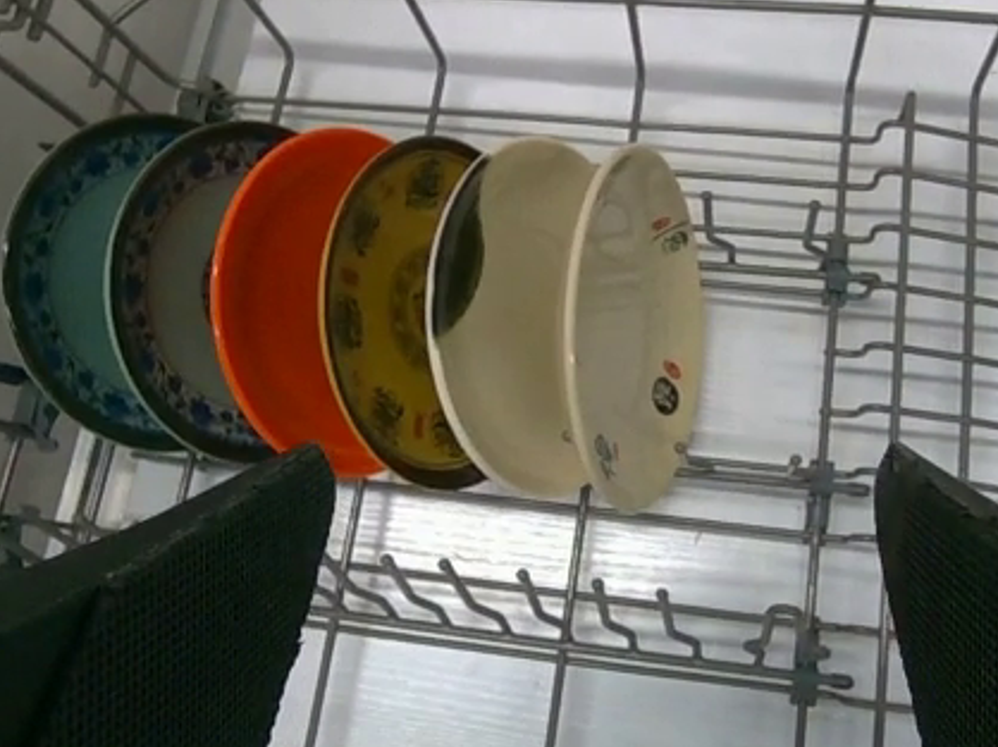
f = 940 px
Compared with the dish rack near 578,707, the jaws are further to the right in the image.
From the camera's view, the orange plate near 266,266 is located, with respect to the hand, on the left.
To place the yellow plate near 392,201 at the patterned plate near 175,206, the robot would have to move it horizontally to the left in the image.
In this shot, the vertical image direction of the dish rack near 578,707 with respect to the orange plate near 266,266 is down.
Vertical direction in the photo, the yellow plate near 392,201 to the dish rack near 578,707: down.
